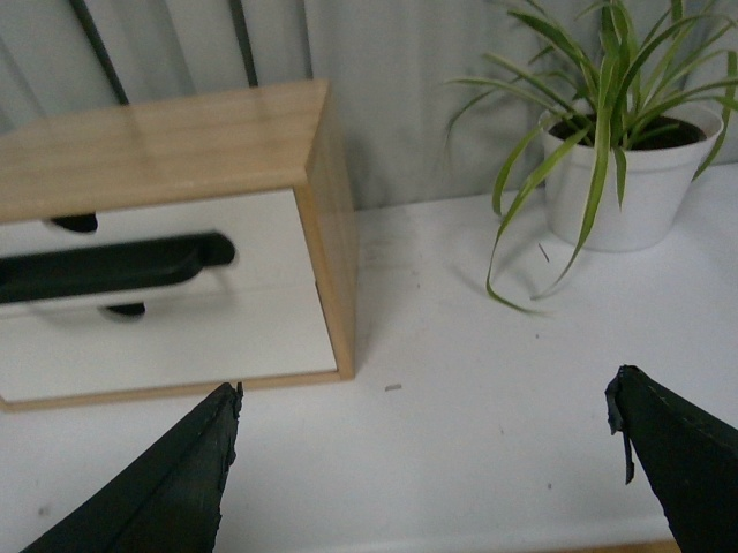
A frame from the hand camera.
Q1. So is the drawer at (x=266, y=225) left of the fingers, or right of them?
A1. Confirmed: left.

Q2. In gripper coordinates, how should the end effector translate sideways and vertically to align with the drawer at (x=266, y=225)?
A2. The gripper should go 8 cm left and 6 cm down.

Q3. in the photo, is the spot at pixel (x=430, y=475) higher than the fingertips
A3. No.

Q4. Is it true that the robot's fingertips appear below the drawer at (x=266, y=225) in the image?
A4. Yes.

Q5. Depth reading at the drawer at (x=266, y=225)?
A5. 32 cm from the camera.

